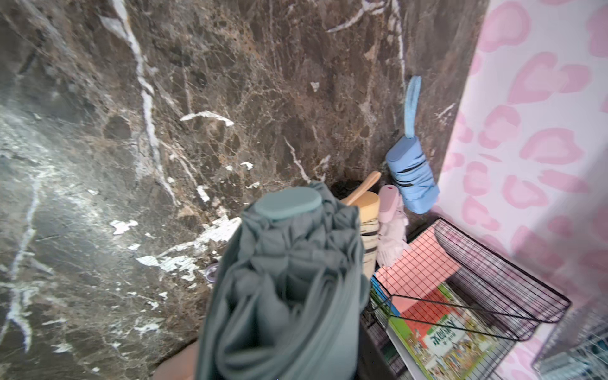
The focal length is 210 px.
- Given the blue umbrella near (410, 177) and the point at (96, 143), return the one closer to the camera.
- The point at (96, 143).
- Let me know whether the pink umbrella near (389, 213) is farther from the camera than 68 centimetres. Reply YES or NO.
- NO.
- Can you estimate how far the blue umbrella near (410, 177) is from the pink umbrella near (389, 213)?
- 6.9 centimetres.
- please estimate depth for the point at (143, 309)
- 23.6 centimetres.
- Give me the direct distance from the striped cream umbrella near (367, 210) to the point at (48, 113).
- 27.6 centimetres.
